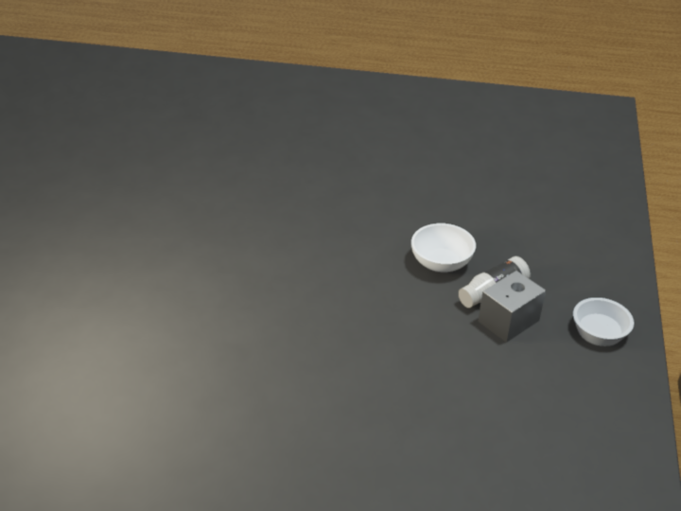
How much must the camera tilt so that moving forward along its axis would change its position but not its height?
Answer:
40°
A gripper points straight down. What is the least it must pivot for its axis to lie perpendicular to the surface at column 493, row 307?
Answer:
90°
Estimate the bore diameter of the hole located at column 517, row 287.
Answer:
0.8 inches
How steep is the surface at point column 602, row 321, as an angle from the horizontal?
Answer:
0°
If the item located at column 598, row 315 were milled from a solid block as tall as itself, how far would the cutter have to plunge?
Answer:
0.8 inches
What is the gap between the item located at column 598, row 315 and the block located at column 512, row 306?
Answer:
1.7 inches
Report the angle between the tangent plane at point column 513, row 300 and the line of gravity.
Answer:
89°
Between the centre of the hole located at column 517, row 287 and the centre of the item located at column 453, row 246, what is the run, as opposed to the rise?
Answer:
6.1 inches
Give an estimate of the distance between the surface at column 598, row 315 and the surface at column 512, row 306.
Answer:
6.0 inches
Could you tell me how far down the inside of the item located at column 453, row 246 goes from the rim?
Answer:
1.3 inches
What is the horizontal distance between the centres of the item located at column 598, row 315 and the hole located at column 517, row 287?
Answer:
4.9 inches
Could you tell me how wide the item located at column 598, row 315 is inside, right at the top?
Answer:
2.9 inches
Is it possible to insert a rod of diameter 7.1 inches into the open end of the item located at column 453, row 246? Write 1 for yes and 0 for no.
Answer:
0
